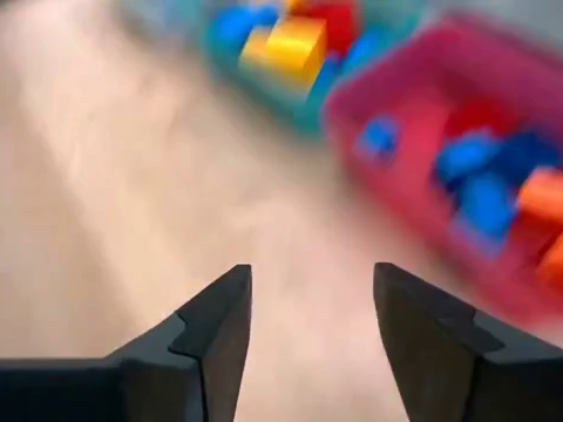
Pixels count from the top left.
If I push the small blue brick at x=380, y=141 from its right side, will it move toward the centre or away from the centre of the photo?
toward the centre
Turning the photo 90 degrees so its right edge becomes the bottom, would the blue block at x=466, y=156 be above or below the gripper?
below
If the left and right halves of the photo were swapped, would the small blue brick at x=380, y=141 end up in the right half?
no
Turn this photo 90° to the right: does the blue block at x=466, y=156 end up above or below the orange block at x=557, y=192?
above
